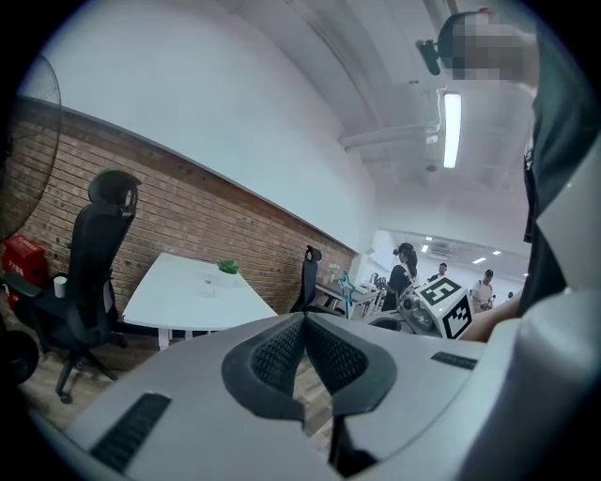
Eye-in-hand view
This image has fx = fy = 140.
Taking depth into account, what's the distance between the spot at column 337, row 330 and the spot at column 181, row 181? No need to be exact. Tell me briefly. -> Somewhere around 126 cm.
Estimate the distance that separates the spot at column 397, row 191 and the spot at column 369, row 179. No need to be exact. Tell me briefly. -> Straight line: 72 cm.
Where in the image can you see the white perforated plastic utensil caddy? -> The camera can't see the white perforated plastic utensil caddy from here.
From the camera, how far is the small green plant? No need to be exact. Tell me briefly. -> Roughly 71 cm from the viewpoint.
